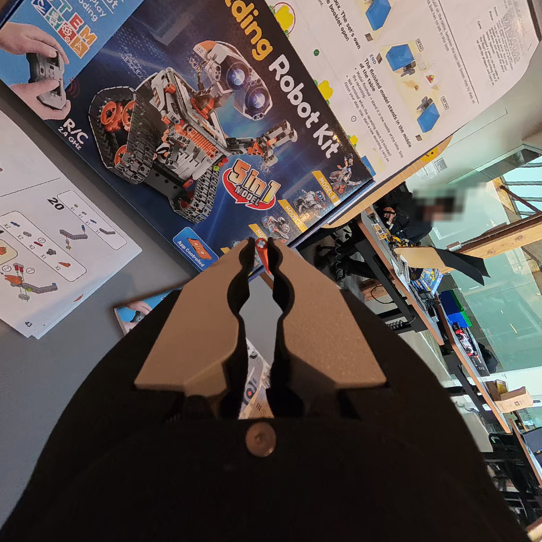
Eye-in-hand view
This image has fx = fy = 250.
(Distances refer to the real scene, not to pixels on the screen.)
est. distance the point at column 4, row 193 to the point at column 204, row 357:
25.2cm
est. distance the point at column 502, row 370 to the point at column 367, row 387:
680.8cm
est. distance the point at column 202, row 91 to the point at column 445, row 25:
28.9cm
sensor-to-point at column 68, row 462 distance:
5.1cm
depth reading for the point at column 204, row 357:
7.1cm
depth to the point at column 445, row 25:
28.4cm
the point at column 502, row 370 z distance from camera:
499.6cm
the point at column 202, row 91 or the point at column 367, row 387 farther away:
the point at column 202, row 91
